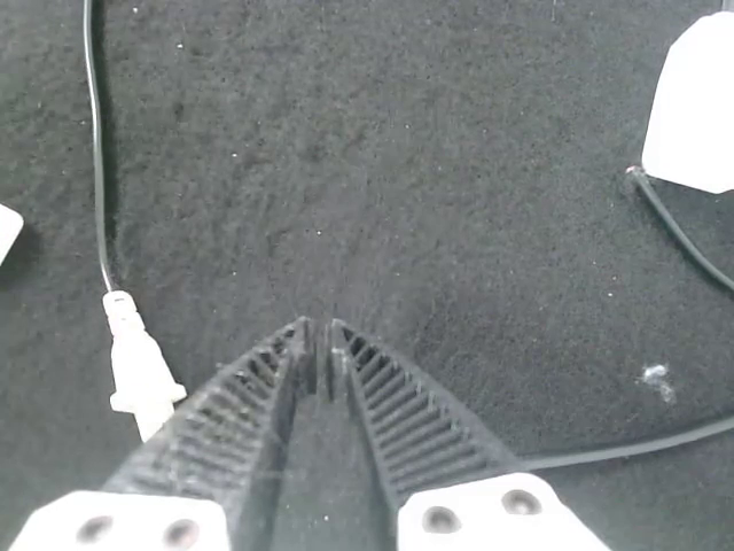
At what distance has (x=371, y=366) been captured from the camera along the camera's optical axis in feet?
0.365

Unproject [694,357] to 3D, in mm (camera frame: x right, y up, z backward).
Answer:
(103, -28, -161)

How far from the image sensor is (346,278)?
17.0 cm

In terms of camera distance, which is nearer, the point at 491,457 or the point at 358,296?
the point at 491,457

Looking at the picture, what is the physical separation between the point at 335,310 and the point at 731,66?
14.3 centimetres

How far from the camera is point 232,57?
18.4 centimetres

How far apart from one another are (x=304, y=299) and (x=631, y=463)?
0.111 meters

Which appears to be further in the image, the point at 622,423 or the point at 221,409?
the point at 622,423

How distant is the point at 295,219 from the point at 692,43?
0.139m

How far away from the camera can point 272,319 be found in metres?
0.168

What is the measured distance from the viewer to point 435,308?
16.7cm

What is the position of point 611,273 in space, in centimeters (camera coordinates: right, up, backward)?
(8.0, -0.2, -16.7)

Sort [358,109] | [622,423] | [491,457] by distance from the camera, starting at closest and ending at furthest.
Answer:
[491,457] → [622,423] → [358,109]

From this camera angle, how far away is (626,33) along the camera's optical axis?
18.1 cm

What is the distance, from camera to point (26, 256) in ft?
0.574

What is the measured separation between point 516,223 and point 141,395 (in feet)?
0.430

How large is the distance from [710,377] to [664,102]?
0.089m

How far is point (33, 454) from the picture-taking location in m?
0.164

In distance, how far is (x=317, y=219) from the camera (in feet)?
0.569

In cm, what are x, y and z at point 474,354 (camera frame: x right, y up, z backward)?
(3.6, -2.7, -16.4)

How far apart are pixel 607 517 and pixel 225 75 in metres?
0.187

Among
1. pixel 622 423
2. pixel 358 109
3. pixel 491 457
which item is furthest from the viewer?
pixel 358 109
